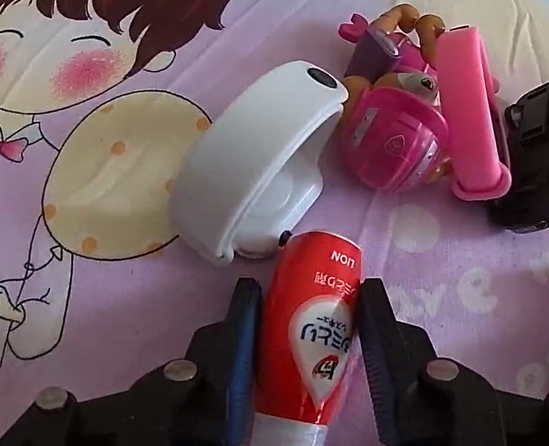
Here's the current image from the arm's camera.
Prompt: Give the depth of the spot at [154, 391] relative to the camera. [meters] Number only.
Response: 0.077

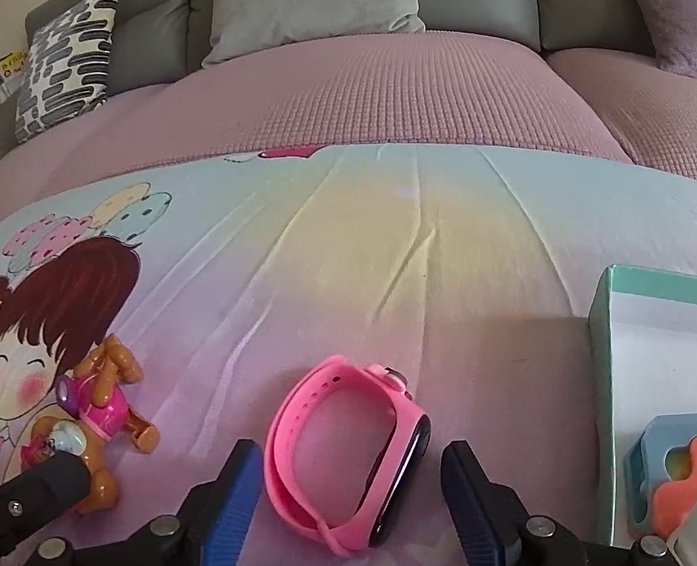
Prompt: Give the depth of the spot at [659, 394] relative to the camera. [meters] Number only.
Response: 0.115

